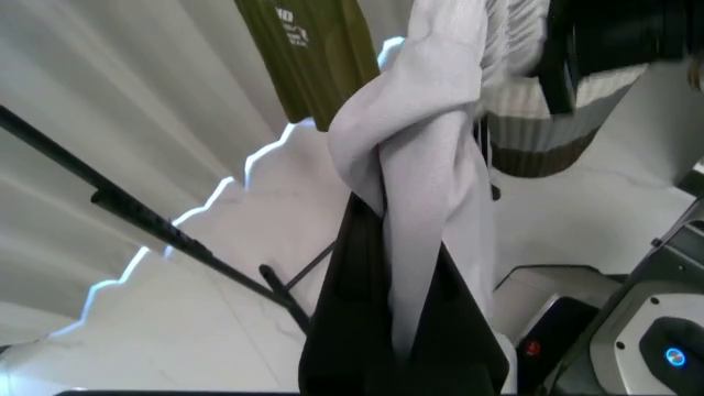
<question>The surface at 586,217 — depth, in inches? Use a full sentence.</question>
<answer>Along the camera's viewing axis, the surface at 586,217 is 42.5 in out.</answer>
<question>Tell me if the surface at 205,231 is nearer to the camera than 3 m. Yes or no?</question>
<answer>yes</answer>
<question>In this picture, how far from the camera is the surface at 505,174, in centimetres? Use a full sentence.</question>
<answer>Looking through the camera, the surface at 505,174 is about 121.7 cm away.</answer>
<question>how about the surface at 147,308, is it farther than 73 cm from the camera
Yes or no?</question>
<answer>yes</answer>
